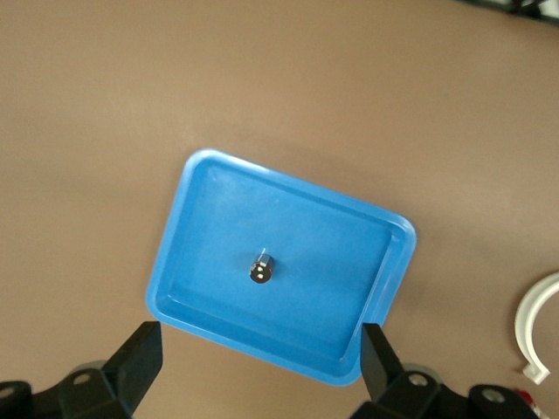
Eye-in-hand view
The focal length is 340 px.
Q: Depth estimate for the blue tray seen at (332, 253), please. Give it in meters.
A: 0.50 meters
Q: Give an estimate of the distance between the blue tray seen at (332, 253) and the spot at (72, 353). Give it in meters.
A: 0.45 meters
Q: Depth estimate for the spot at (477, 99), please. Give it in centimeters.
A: 46 centimeters
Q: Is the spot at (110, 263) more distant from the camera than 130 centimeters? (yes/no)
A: no
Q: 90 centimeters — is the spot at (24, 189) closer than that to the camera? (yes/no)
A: yes
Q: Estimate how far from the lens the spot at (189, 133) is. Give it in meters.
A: 0.49 meters
